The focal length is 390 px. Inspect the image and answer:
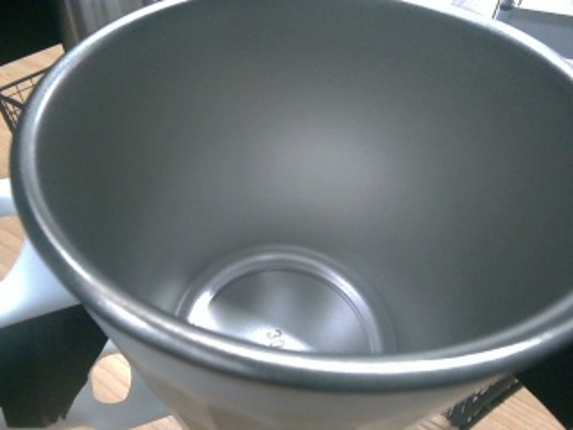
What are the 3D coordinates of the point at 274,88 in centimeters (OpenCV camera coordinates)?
(-0.3, -3.2, 9.7)

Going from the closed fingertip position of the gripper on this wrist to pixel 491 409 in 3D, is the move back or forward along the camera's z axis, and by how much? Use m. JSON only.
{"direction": "forward", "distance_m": 0.092}

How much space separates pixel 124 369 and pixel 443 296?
7.37 inches

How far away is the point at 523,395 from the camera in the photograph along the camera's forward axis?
0.736ft

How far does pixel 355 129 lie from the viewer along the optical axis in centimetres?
10.2

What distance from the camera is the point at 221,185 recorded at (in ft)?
0.344

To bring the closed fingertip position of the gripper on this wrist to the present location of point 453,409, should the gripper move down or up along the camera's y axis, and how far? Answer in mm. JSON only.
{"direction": "down", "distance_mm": 96}

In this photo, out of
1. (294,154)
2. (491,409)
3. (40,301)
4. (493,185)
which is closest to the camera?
(40,301)

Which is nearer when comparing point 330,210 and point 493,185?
point 493,185

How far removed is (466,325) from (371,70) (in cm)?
6.1

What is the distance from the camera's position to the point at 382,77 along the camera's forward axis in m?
0.094

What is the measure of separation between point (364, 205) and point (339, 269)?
0.073ft

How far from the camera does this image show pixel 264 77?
0.312ft

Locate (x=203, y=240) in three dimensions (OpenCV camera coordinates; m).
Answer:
(-0.024, 0.007, 0.110)

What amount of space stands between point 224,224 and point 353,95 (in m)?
0.049

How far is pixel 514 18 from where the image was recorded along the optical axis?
1.537 meters

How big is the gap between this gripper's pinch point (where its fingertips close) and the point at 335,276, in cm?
2.0

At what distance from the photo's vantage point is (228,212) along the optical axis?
110mm

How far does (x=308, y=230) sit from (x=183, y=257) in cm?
3.8

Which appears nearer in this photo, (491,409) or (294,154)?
(294,154)

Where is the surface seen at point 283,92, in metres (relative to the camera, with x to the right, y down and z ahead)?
(-0.001, -0.031, 0.098)

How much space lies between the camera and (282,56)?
0.093 m

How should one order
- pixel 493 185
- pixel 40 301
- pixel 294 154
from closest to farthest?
pixel 40 301 → pixel 493 185 → pixel 294 154

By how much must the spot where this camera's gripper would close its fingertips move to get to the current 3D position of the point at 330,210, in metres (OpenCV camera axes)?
(0.013, -0.008, 0.000)

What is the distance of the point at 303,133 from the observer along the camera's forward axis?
0.104 meters

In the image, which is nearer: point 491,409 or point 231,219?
point 231,219
